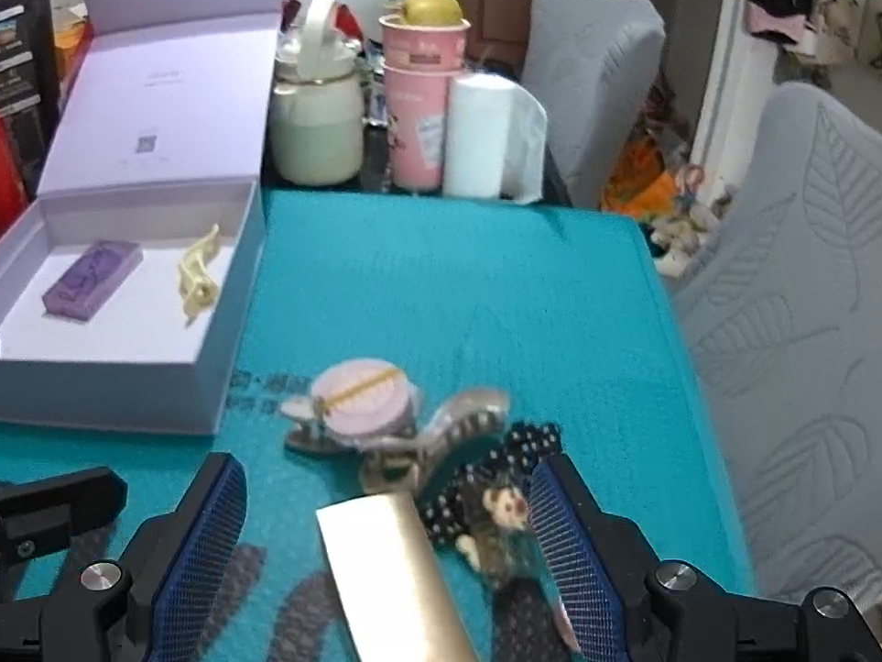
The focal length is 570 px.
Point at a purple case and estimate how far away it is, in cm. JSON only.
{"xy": [107, 263], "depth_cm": 43.0}
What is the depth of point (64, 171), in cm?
45.7
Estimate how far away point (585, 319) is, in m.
0.403
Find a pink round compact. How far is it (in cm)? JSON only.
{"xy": [362, 396], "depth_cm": 28.8}
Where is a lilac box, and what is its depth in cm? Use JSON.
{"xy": [158, 143], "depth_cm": 46.7}
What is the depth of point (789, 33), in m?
1.317
